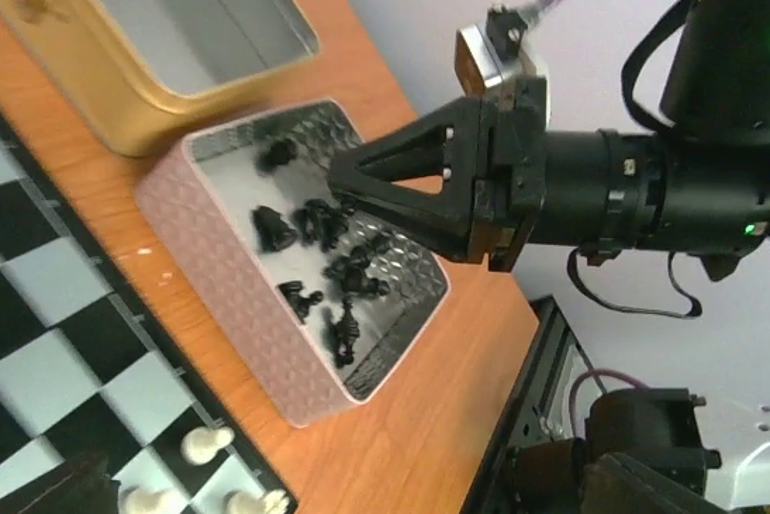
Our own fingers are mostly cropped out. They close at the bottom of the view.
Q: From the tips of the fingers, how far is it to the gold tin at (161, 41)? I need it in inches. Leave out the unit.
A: 14.1
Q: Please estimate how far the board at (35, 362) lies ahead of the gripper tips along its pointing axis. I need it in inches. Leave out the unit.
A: 4.4
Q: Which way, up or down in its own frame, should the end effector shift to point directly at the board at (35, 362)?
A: down
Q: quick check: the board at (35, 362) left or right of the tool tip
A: left
